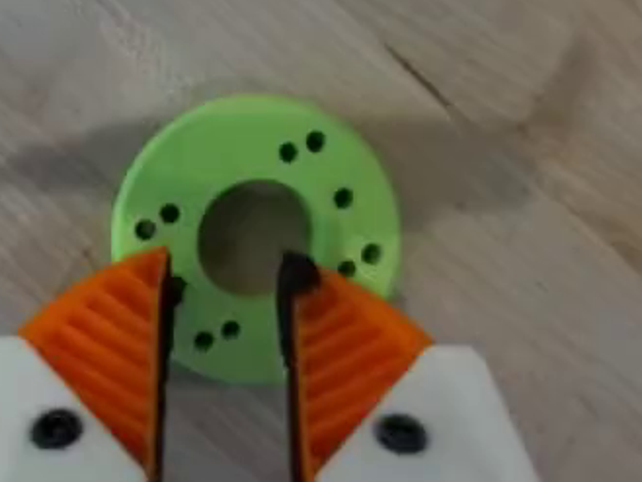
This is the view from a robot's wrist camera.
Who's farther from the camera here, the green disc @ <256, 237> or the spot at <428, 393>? green disc @ <256, 237>
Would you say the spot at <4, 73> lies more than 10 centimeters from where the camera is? yes
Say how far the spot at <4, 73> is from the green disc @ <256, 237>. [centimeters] 9.4
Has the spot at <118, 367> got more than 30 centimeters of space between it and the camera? no
